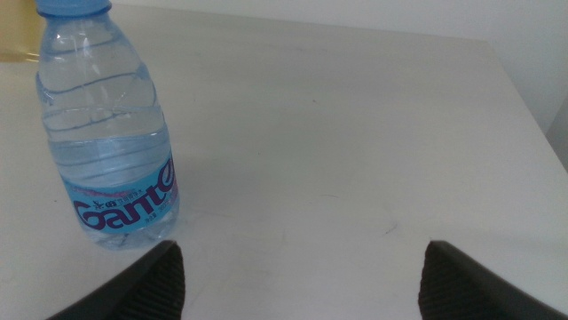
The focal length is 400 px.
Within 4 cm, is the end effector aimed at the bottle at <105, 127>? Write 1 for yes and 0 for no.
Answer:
0
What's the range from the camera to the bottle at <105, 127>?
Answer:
20.6 cm
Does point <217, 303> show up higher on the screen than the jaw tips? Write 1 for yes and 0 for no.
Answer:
0
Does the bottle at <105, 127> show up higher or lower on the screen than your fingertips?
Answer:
higher
